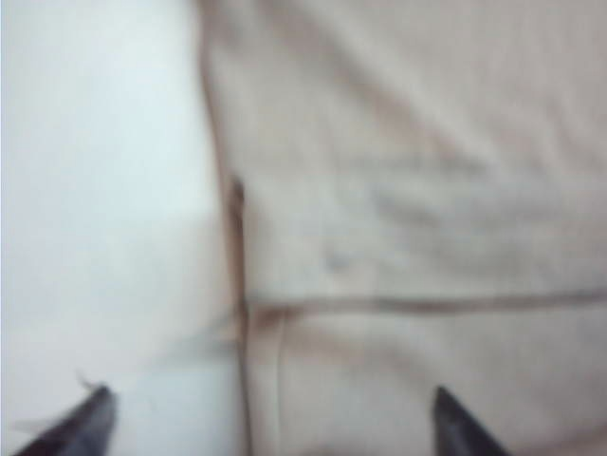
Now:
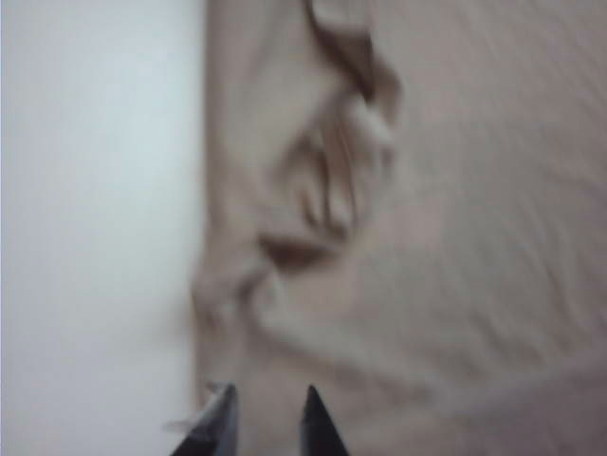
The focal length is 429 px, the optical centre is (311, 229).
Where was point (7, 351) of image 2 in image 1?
out of view
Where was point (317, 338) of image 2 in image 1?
[369, 56]
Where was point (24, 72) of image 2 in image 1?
out of view
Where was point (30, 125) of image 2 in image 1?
out of view
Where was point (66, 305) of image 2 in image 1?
out of view
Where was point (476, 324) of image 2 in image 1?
[549, 107]
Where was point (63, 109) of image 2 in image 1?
out of view
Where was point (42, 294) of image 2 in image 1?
out of view
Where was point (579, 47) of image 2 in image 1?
out of view
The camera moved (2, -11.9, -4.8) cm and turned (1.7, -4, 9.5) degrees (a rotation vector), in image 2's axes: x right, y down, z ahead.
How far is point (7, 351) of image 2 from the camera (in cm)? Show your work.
Same point in image 1: out of view, so can't triangulate
Depth ≈ 18.0 cm
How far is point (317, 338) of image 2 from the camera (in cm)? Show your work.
Same point in image 1: (369, 56)
Lens distortion: small
With the camera's turn undone = (369, 56) rotated by (-1.7, 4, -9.5) degrees = (370, 59)
Parallax in y = 59 - 338 = -279 px
Pixels from centre = 59 - 229 = -170 px
Depth = (focal length · move down - pixels from centre · move ahead) / parallax = (429 · (-11.9) - (-170) · (-4.8)) / (-279) = (-5105.1 - 816) / (-279) = -5921.1 / (-279) = 21.2 cm
